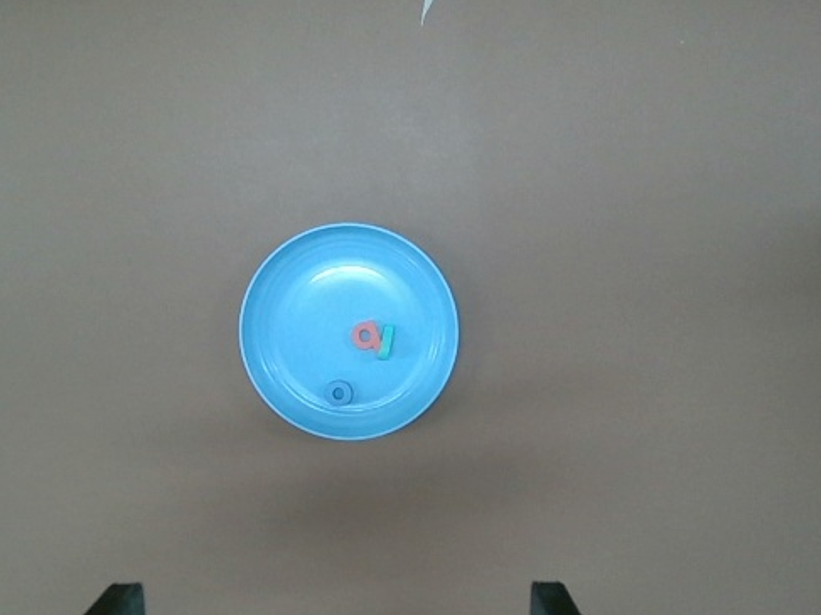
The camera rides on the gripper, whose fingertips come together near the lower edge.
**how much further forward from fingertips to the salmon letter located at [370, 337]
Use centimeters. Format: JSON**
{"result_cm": 44.8}

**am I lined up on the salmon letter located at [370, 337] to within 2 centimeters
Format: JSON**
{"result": false}

